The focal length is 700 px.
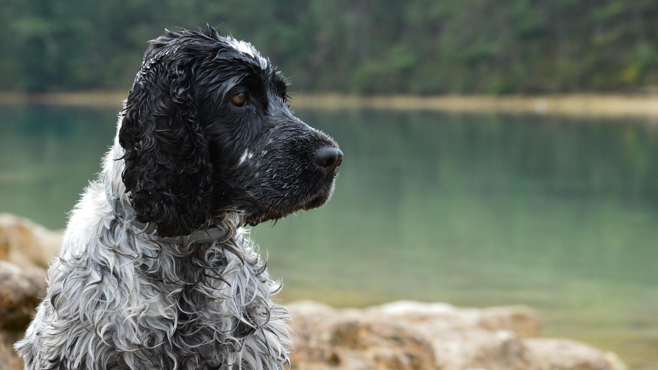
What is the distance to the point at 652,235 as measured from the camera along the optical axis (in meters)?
17.5

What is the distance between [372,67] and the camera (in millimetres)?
74688

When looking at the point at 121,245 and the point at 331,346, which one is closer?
the point at 121,245

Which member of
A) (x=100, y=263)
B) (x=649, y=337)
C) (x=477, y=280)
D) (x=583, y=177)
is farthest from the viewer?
(x=583, y=177)

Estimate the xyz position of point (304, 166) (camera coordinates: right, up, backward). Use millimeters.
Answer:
(-115, 86, -3264)

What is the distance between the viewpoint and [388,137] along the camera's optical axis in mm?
41031

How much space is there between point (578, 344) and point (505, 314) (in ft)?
3.85

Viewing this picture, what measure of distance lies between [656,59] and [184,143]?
60.8 metres

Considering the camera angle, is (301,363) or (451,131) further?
(451,131)

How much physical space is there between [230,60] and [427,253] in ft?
42.4

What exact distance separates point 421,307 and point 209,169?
5.64 m

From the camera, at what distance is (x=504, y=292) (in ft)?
42.0

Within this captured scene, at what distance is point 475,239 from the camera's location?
17.1 meters

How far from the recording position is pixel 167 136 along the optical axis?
3.01 meters

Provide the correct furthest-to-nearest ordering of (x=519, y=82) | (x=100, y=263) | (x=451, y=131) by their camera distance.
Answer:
(x=519, y=82) > (x=451, y=131) > (x=100, y=263)

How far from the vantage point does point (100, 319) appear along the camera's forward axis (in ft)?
9.68

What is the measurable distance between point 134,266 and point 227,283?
0.41 meters

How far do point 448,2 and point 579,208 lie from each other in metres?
57.0

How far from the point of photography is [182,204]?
9.81 ft

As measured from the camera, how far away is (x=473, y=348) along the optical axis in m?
5.90

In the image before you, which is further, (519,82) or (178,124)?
(519,82)

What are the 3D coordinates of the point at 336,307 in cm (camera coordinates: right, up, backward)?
(13, -201, -1148)

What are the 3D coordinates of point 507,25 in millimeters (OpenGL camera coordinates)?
(17592, 15767, -68750)
